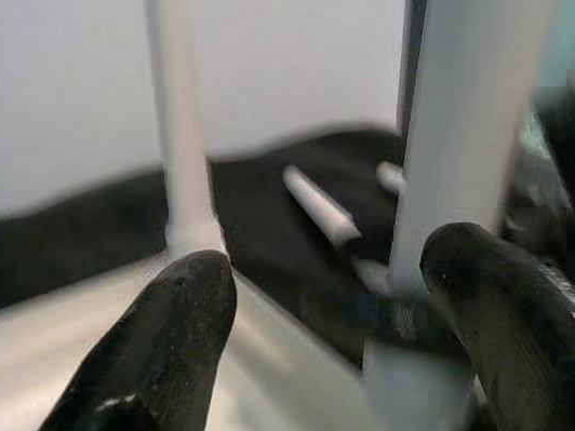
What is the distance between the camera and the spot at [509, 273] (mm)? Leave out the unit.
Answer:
74
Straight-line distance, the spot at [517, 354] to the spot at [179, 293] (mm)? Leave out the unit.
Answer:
56
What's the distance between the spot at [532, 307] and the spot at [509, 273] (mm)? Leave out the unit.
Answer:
9
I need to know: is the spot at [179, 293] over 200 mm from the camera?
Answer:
no
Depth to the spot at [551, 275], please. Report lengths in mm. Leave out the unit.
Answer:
71
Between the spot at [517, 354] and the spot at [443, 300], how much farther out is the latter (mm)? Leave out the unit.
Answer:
28
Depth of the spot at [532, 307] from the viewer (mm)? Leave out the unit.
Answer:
67
